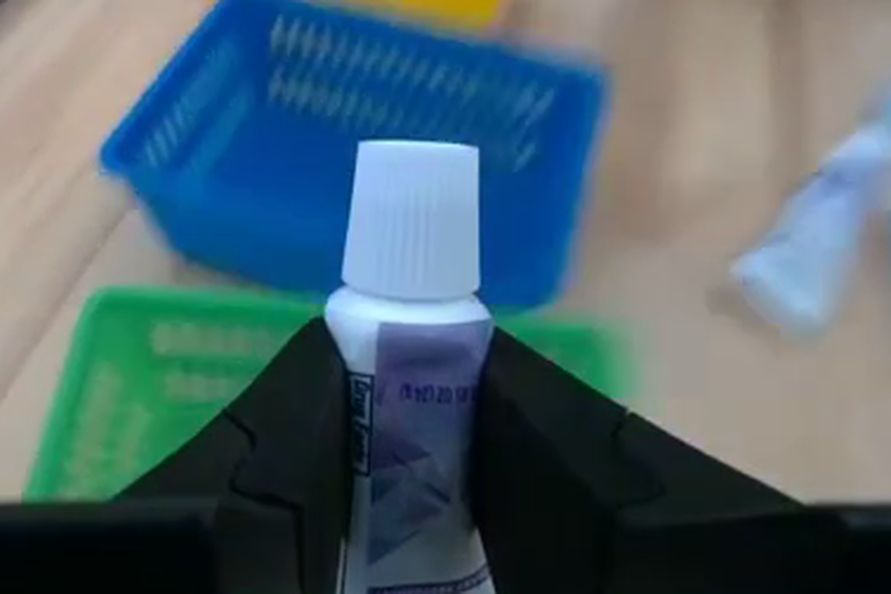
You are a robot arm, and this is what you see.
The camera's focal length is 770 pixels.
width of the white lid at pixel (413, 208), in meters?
0.016 meters

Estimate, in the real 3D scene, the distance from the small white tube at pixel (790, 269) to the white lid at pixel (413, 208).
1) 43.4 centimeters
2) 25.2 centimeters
2

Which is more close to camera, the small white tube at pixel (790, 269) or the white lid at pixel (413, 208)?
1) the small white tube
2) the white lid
2

